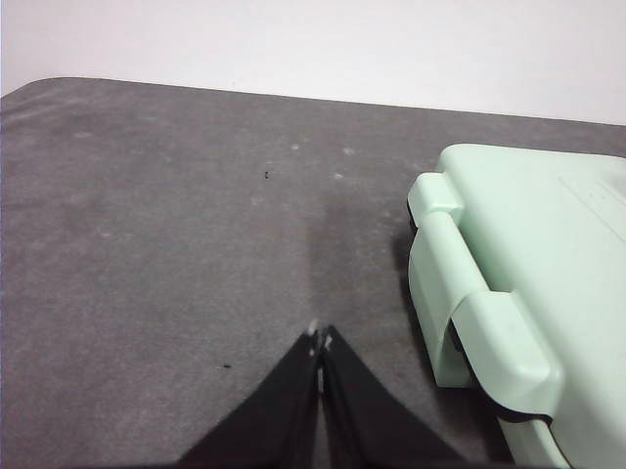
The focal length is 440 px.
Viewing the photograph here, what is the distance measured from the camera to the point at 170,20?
622mm

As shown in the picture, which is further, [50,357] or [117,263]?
[117,263]

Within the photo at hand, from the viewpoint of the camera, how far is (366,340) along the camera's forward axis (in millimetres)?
280

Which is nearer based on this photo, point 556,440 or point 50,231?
point 556,440

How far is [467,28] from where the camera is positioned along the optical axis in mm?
645

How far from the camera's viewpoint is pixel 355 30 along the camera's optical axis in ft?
2.10

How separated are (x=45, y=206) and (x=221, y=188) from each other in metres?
0.14

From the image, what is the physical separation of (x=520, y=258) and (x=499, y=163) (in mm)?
114

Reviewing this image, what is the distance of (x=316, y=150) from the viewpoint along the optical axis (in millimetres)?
523

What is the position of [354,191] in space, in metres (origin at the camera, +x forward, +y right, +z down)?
(0.444, 0.034, -0.043)

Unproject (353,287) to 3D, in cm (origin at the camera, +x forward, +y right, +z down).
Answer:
(32.1, 2.4, 3.8)

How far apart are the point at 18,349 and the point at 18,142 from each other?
306 mm

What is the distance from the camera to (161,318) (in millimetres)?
279

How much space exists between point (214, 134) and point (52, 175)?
0.601 ft

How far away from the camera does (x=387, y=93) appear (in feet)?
2.27

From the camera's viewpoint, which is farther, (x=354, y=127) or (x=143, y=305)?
(x=354, y=127)

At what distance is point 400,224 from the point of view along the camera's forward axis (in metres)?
0.40

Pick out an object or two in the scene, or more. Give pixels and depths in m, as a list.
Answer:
- grey table [177,245]: 0.342 m
